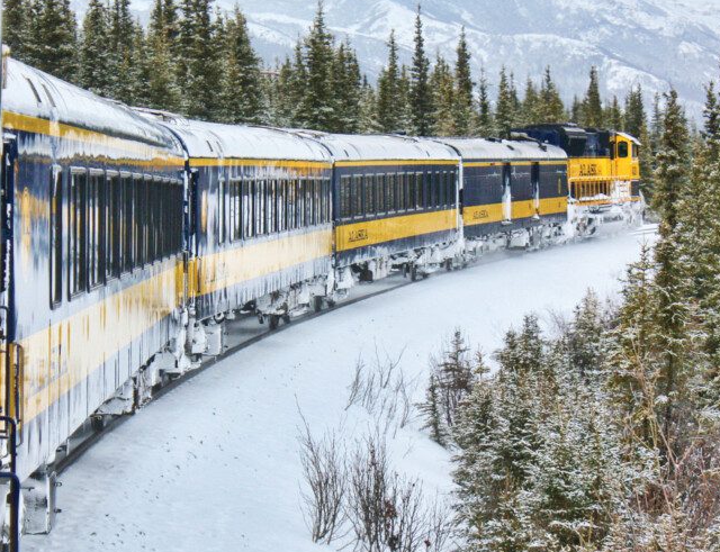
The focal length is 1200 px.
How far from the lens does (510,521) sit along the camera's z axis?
38.6 ft

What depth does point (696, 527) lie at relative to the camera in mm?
13282

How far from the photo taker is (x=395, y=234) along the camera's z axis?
31553mm

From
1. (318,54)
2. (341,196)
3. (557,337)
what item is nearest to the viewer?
(341,196)

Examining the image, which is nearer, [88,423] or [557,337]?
[88,423]

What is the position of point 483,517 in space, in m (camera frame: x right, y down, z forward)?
(1.49, 2.92, 14.42)

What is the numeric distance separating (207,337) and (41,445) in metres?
11.2

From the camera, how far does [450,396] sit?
2472cm

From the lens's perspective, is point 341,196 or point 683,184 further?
point 683,184

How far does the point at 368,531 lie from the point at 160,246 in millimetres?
4476

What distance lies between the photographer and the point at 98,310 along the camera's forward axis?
10.4 metres

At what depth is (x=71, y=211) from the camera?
891cm

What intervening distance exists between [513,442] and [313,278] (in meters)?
9.95

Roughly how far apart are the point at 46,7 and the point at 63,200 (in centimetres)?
5133

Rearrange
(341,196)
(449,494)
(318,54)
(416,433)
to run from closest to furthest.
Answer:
(449,494), (416,433), (341,196), (318,54)

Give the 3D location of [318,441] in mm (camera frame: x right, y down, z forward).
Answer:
(-555, 2233, 16199)

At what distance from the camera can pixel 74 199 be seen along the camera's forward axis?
29.8 ft

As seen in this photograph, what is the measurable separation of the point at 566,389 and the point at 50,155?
17351mm

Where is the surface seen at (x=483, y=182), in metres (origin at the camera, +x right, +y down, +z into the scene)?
(4.01, -3.03, 39.11)

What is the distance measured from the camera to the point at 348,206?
90.5 feet

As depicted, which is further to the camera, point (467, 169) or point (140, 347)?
point (467, 169)

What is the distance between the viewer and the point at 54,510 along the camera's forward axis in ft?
33.2

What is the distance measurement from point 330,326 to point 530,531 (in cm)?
1343
